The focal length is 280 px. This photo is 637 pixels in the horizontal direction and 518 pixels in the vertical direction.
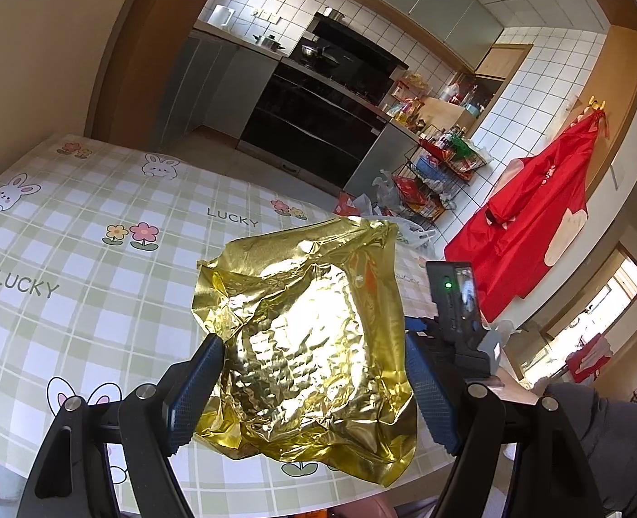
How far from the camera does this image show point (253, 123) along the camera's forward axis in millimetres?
1885

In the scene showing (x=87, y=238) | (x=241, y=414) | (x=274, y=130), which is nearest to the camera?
(x=241, y=414)

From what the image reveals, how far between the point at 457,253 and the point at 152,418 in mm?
1332

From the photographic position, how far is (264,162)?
2.064m

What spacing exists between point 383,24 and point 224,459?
2.884 m

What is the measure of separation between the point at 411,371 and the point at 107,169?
0.522 meters

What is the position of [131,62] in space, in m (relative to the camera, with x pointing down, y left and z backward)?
(-0.498, 0.464, -0.451)

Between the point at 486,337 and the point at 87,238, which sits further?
the point at 87,238

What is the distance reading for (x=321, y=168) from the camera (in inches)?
84.50

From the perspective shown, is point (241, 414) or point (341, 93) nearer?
point (241, 414)

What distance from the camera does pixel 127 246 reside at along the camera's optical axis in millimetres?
294

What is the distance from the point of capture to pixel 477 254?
1075 millimetres

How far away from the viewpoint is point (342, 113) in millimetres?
1872

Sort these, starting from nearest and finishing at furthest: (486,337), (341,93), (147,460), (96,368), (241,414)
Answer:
(147,460) → (241,414) → (96,368) → (486,337) → (341,93)

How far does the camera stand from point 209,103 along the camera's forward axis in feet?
5.559

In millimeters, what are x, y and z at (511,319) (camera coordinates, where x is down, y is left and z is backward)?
(303, -972, -1139)

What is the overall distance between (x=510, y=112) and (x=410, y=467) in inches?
78.30

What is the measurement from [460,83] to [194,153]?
2289 mm

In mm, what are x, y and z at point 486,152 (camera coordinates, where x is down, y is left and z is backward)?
(-674, -1067, -1447)

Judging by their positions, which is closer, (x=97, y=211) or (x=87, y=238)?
(x=87, y=238)

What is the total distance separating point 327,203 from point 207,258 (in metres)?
1.797

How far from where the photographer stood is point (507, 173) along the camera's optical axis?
3.302ft

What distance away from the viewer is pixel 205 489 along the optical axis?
6.17 inches
